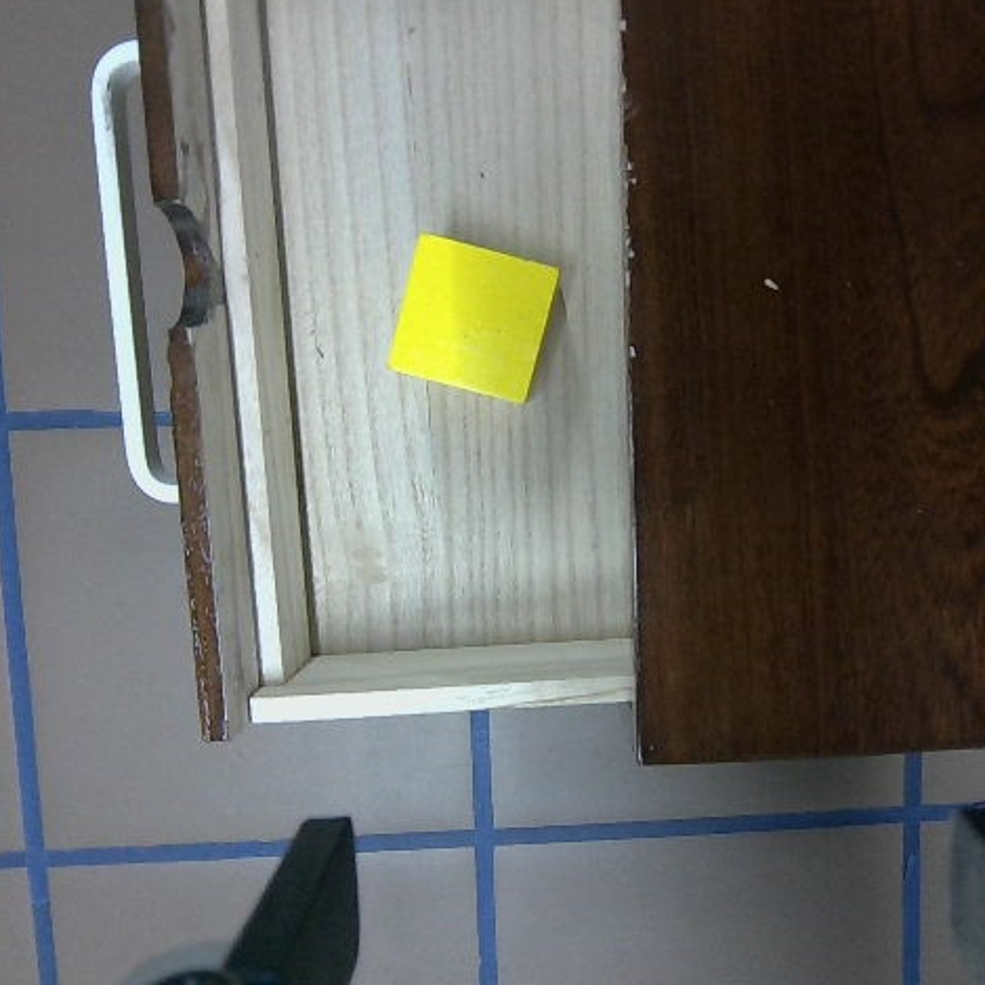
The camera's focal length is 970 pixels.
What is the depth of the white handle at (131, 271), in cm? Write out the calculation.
Actual size ≈ 16.0 cm
Opposite edges: (111, 49), (152, 496)
Apparent size = √((152 - 111)² + (496 - 49)²) = 449 px
Distance = focal length × actual size / apparent size = 970 × 16.0 / 449 = 34.6 cm
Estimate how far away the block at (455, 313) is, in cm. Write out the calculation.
Actual size ≈ 5.0 cm
Opposite edges: (404, 300), (542, 336)
Apparent size = √((542 - 404)² + (336 - 300)²) = 143 px
Distance = focal length × actual size / apparent size = 970 × 5.0 / 143 = 33.9 cm
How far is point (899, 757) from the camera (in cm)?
54.9
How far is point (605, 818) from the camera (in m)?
0.545
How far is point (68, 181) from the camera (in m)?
0.494
